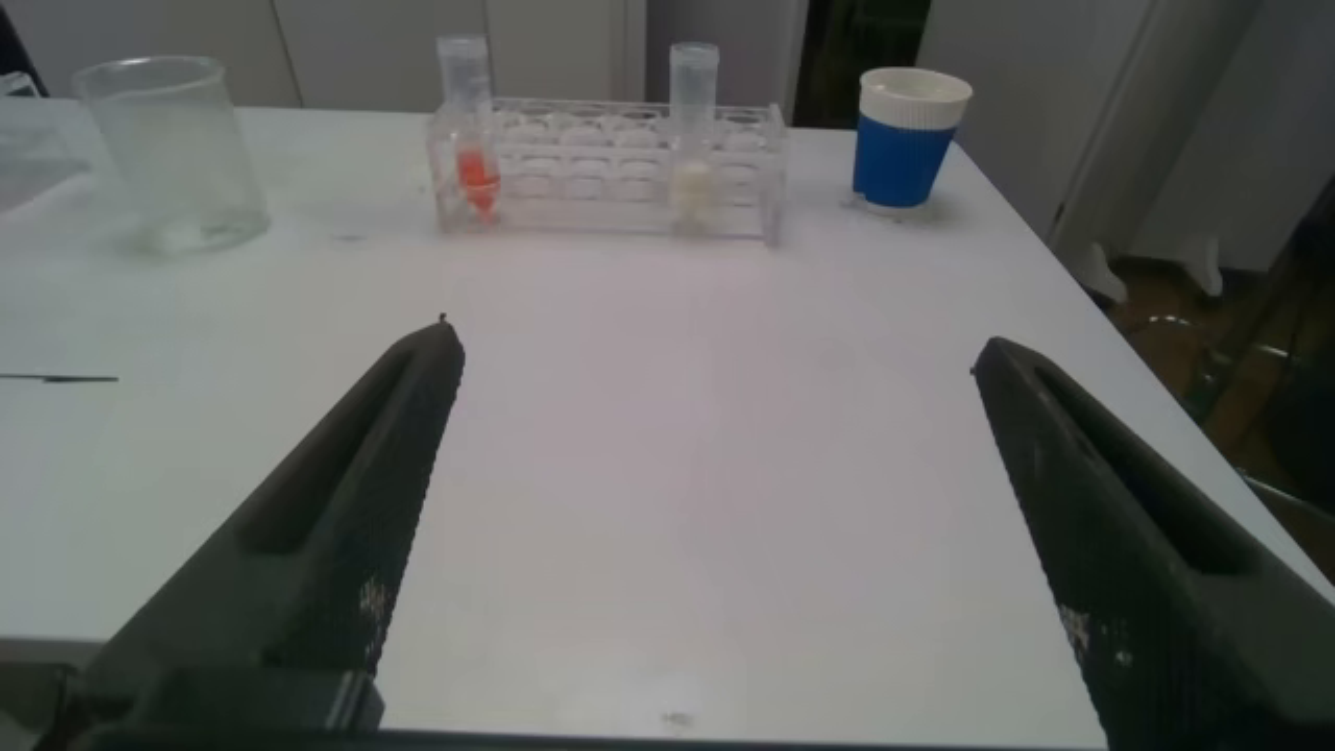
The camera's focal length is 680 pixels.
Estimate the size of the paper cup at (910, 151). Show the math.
True size ≈ 10.1 cm
Opposite edges: (907, 206), (917, 69)
Size in the image = √((917 - 907)² + (206 - 69)²) = 137 px
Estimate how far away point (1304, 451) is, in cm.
125.3
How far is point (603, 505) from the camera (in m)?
0.291
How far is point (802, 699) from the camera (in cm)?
22.8
